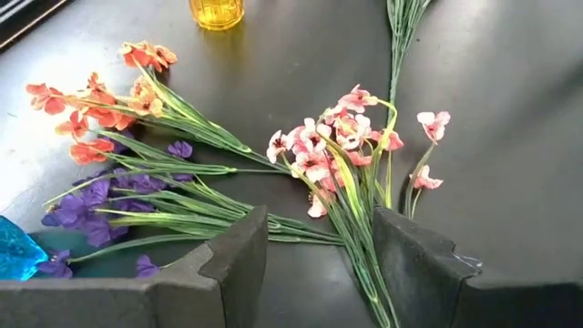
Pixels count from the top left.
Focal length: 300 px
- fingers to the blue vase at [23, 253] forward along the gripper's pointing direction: 0.102 meters
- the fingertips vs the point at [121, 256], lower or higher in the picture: Higher
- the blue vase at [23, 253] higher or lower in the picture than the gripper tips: Lower
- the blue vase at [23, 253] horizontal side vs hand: Left
